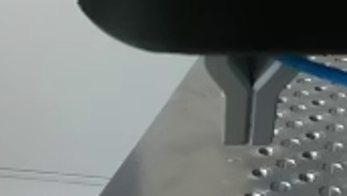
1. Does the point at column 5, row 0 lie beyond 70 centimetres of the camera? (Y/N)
Y
